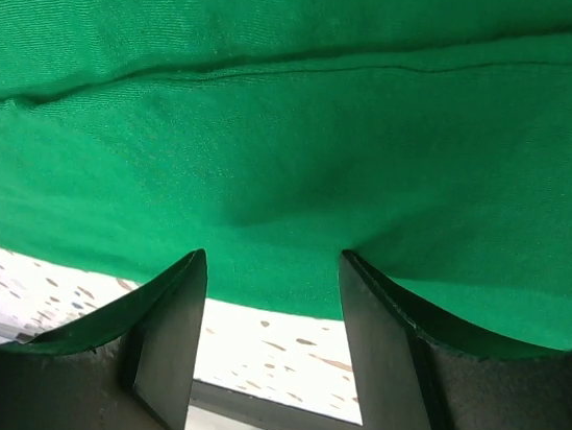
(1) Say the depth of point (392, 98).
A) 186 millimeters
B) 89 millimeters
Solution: B
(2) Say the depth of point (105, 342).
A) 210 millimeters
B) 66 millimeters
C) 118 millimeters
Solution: B
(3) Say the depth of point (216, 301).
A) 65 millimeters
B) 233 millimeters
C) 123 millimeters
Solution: B
